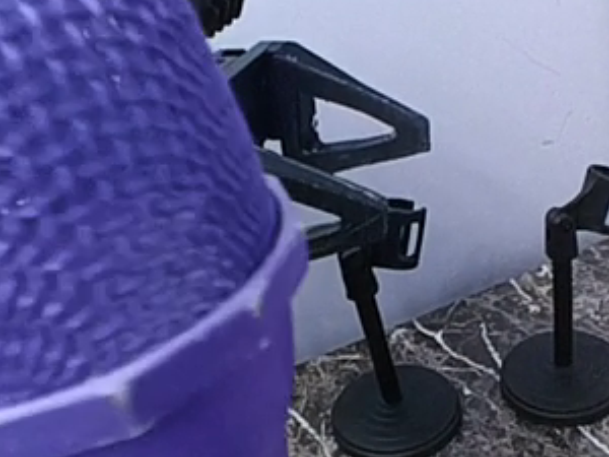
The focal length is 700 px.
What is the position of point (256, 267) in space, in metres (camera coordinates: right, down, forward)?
(-0.005, 0.004, 0.067)

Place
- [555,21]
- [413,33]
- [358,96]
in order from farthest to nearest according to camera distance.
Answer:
1. [555,21]
2. [413,33]
3. [358,96]

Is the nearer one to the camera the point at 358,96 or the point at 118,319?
the point at 118,319

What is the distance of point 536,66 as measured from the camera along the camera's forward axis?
703 mm

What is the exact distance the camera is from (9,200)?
54 millimetres

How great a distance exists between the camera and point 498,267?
0.777 metres

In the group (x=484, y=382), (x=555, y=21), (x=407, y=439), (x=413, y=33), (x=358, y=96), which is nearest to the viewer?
(x=358, y=96)

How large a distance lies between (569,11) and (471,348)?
37.4 centimetres

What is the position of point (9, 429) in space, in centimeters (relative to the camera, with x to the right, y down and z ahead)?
(-2.6, 1.7, 5.6)

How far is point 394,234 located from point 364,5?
24.8 cm

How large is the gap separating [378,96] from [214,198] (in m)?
0.237

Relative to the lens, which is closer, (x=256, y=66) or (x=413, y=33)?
(x=256, y=66)

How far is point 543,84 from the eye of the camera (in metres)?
0.714

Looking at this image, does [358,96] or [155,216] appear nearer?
[155,216]

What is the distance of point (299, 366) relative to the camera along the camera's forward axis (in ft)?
2.211

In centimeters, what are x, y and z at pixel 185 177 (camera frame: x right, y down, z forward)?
(-1.1, -0.5, 6.2)

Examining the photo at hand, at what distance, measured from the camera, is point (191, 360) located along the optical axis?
0.061m

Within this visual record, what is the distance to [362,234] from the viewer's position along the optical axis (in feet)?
0.826

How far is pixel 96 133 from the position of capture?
0.057 m

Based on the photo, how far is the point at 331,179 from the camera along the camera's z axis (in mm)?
246

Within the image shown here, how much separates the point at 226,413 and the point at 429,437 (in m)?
0.495
